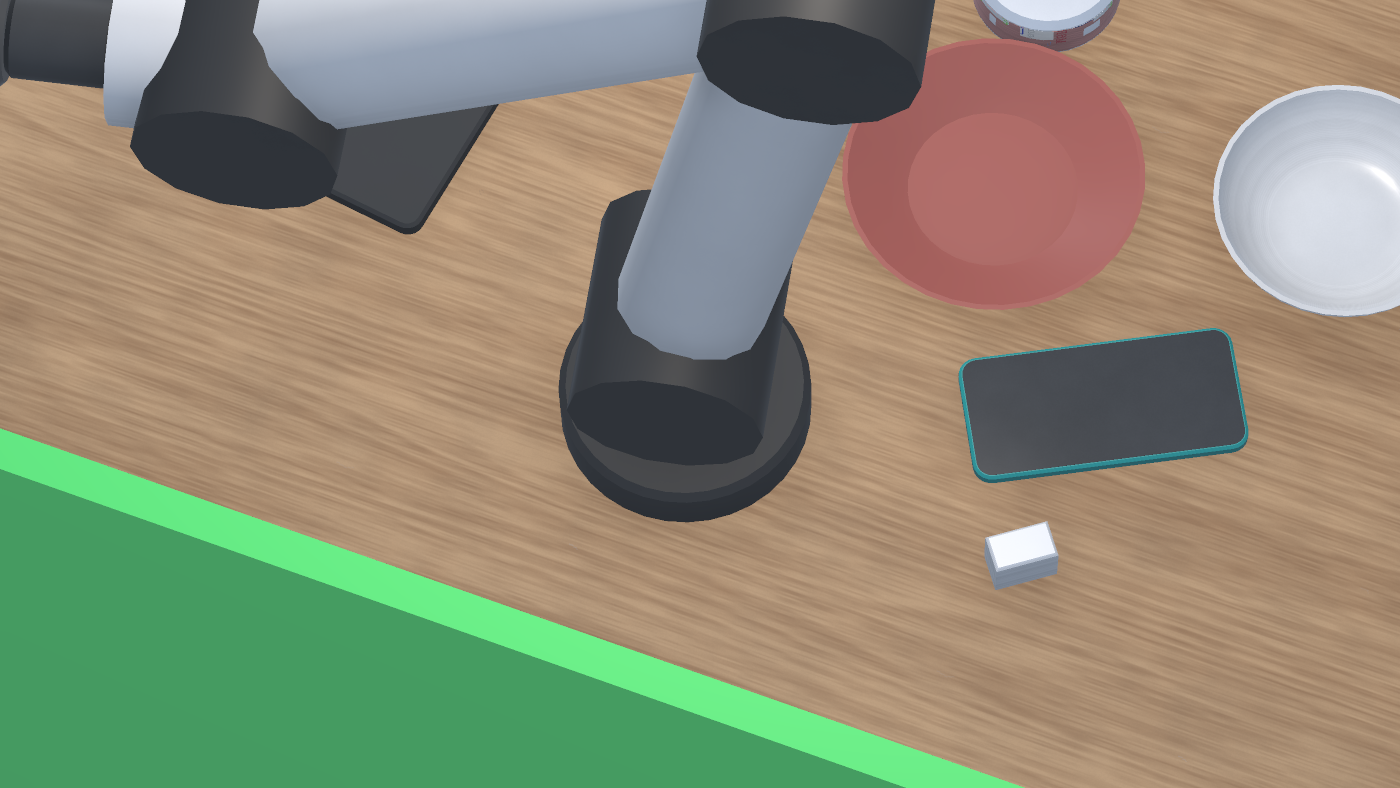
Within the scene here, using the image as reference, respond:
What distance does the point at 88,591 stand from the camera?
306.1 centimetres

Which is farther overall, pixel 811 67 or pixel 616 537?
pixel 616 537

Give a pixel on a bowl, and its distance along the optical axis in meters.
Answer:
[1317, 200], 3.351 meters

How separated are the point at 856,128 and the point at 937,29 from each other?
91mm

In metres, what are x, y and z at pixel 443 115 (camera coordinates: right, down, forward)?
(-0.144, -0.156, 3.375)

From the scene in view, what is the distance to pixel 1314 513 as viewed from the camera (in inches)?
129.02

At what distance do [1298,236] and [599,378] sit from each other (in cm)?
43.5

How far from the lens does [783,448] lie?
3.263m

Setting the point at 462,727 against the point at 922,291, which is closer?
the point at 462,727

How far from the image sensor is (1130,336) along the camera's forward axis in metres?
3.323

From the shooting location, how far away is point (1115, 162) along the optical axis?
3350 mm

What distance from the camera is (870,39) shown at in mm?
2755

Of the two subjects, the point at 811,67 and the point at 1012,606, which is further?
the point at 1012,606

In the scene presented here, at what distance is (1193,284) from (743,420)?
0.310m

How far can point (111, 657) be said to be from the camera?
3141 mm

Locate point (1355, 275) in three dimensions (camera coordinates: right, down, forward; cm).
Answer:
(36.3, -6.6, 333.1)

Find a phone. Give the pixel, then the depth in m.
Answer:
(1103, 405), 3.297 m

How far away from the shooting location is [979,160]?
3.365 meters

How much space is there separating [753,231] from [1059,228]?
0.388 m
